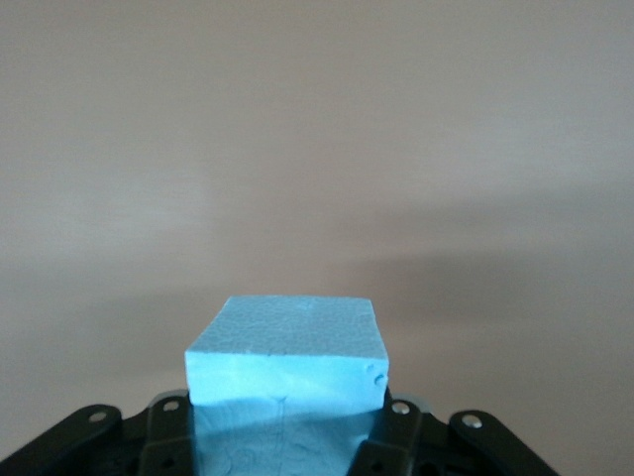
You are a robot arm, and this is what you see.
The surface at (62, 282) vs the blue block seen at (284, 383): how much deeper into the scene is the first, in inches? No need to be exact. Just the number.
9
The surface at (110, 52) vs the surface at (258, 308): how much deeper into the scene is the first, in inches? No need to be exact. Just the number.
7
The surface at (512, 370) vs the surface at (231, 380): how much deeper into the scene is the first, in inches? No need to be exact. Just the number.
10
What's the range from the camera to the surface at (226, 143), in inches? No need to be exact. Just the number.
14
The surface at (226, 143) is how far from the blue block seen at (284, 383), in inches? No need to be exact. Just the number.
11
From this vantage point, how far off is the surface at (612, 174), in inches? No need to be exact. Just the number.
14
